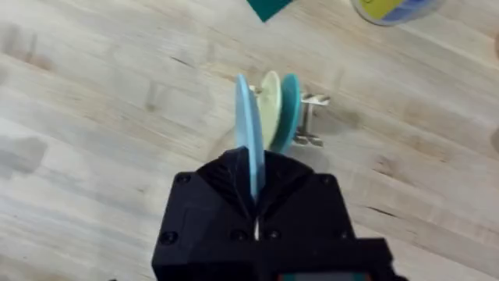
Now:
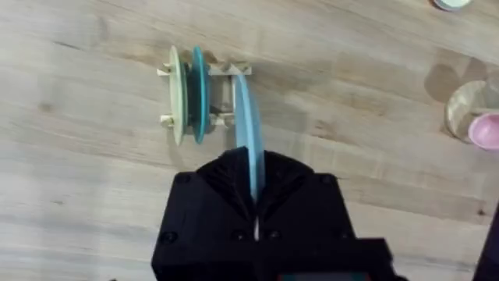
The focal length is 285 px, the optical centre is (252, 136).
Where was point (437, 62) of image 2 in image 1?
out of view
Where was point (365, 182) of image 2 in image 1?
[420, 225]
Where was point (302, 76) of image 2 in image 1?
[372, 114]
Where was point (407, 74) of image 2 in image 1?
[473, 127]
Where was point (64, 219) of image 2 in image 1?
[142, 207]
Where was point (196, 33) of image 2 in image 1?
[285, 65]
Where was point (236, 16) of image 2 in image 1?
[321, 55]
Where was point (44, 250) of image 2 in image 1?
[120, 231]
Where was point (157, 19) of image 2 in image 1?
[255, 49]
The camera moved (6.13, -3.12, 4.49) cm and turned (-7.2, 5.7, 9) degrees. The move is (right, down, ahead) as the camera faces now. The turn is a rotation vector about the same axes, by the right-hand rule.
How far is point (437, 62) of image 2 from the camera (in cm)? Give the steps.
Same point in image 1: out of view, so can't triangulate
Depth ≈ 45.5 cm
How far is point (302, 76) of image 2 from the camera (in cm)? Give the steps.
Same point in image 1: (372, 114)
Lens distortion: small
Without the rotation = (372, 114) rotated by (7.2, -5.7, -9) degrees = (335, 63)
Disparity in x = 335 - 302 = 33 px
Pixels from centre = 335 - 252 = 83 px
Depth = (focal length · move right - pixels from centre · move ahead) / disparity = (285 · 6.13 - 83 · 4.49) / 33 = (1747.05 - 372.67) / 33 = 1374.38 / 33 = 41.6 cm
